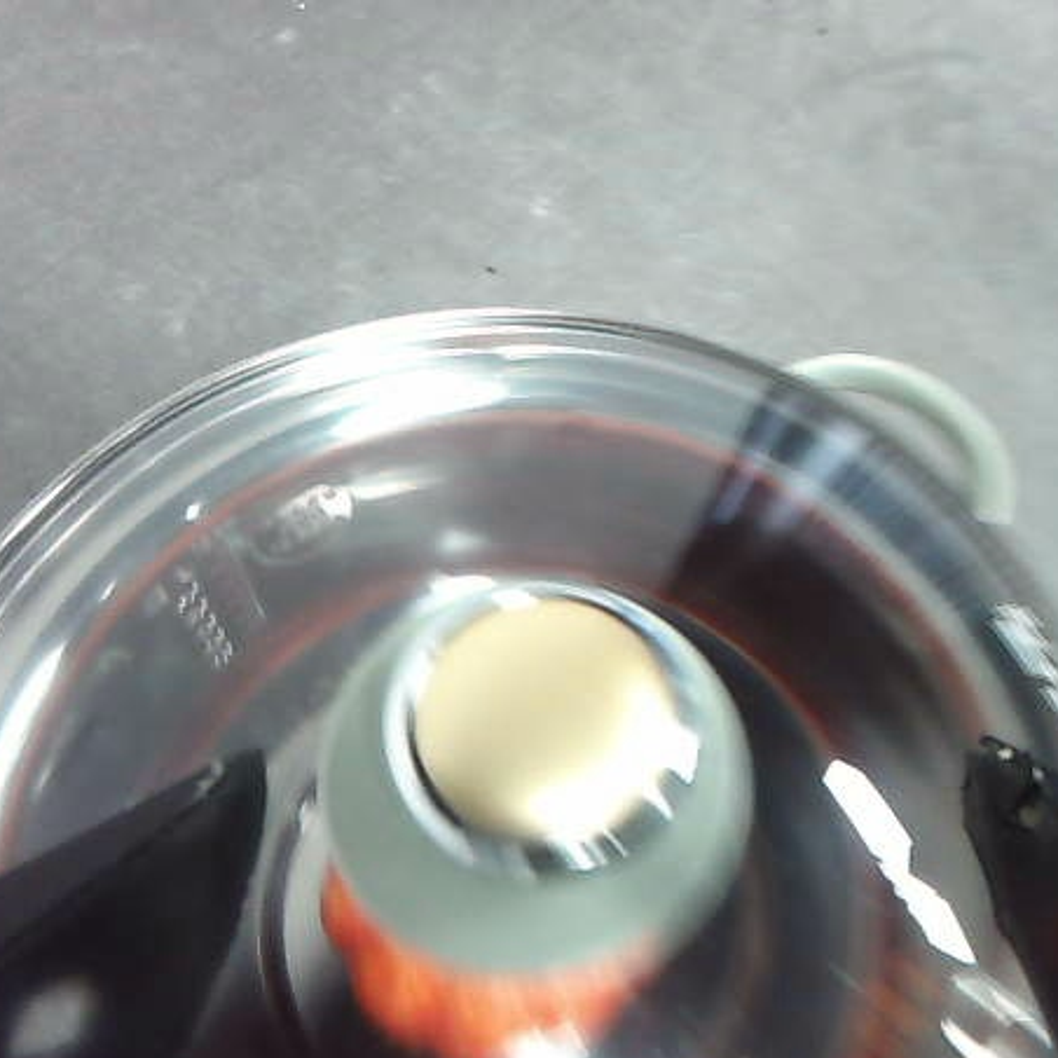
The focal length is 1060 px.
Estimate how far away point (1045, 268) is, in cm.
47.5
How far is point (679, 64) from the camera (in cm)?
51.2
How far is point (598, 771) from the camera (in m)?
0.158
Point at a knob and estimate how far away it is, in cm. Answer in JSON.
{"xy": [546, 729], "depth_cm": 16.0}
